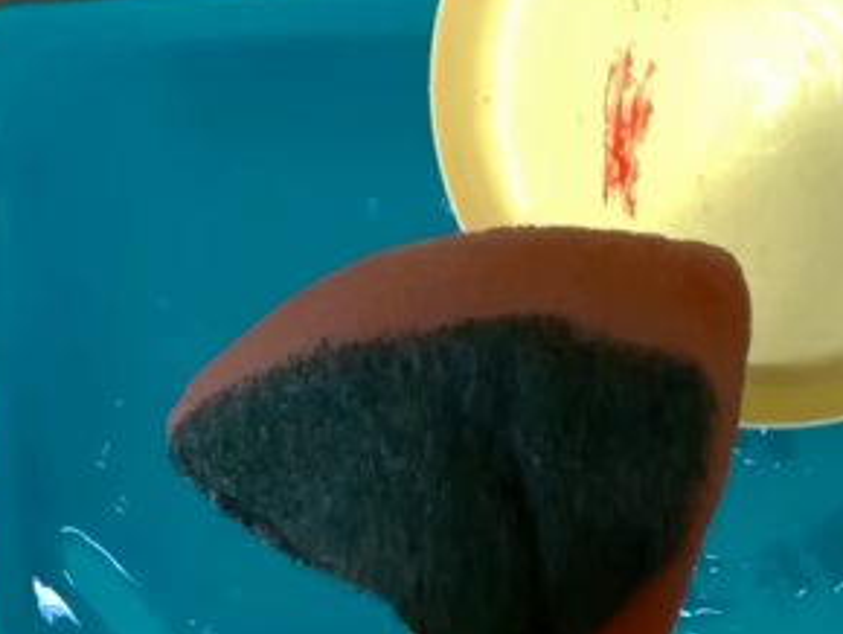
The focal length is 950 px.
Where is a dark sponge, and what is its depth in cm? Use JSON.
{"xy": [466, 460], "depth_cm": 8.3}
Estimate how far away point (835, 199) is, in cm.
27.0
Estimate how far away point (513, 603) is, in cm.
8.2
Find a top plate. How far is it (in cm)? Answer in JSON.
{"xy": [789, 59], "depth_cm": 26.5}
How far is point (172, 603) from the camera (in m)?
0.40
